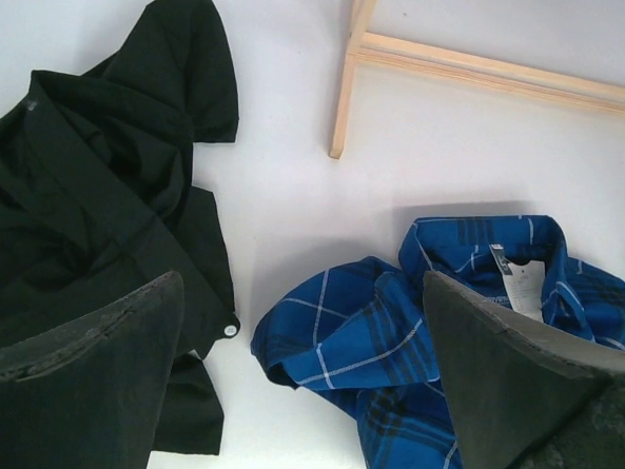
Along the viewing direction, how far away is the spot at column 412, row 383 in cm? No need to be exact.
=> Depth: 33 centimeters.
Of the two, the spot at column 164, row 187 and the spot at column 228, row 98, which is closest to the camera?
=> Closer: the spot at column 164, row 187
Seen from the camera, which is farther off, the spot at column 516, row 235 or the spot at column 334, row 11?
=> Looks like the spot at column 334, row 11.
Please tell me the depth of the spot at column 345, row 63 as seen from the camera. Measure in cm. No need to be exact.
=> Roughly 48 centimeters from the viewpoint.
